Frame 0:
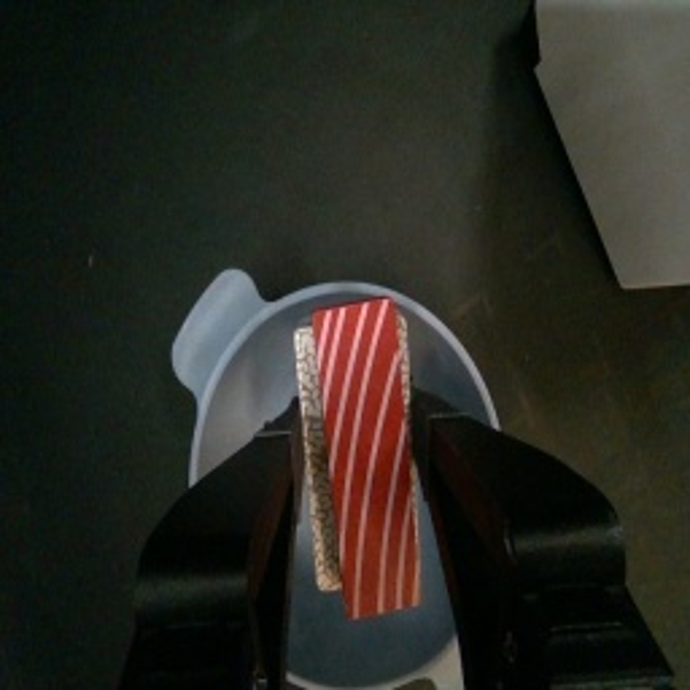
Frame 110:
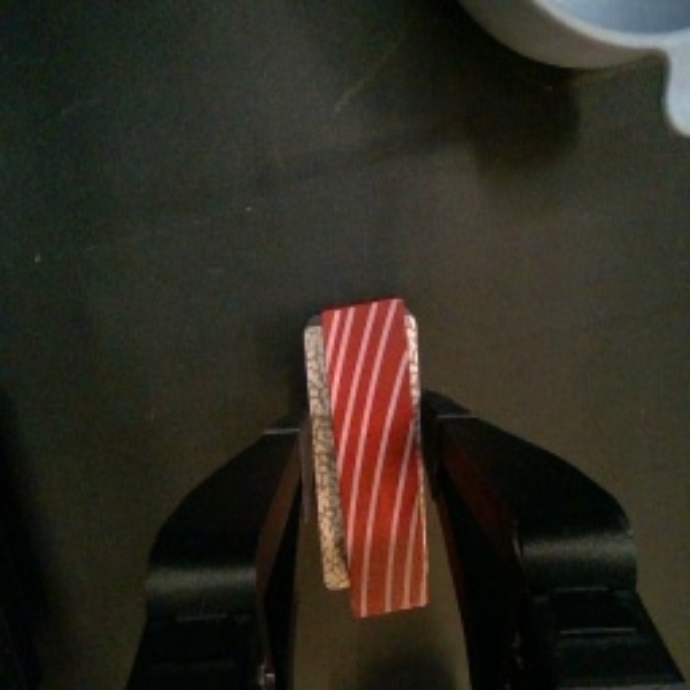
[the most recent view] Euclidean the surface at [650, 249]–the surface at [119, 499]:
209 millimeters
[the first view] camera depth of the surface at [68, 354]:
204 millimeters
